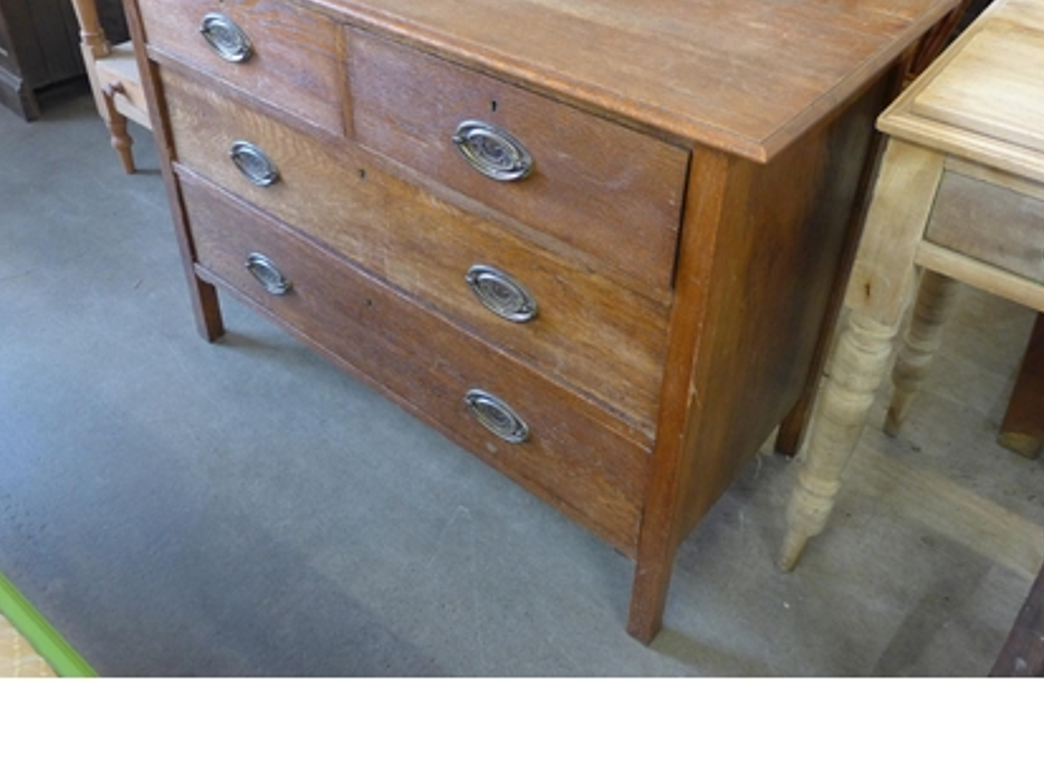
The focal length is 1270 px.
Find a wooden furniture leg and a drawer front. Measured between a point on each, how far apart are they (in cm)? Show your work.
Wooden furniture leg: pixel (860, 335), depth ≈ 169.5 cm
Drawer front: pixel (430, 246), depth ≈ 176.5 cm
Difference across the image ≈ 59.2 cm
Depth difference = 176.5 − 169.5 = 7.0 cm
Straight-line distance = √(difference across the image² + depth difference²) = √(59.2² + 7.0²) = 59.6 cm
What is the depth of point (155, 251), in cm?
275.6
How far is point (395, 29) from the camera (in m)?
1.568
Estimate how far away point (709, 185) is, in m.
1.387
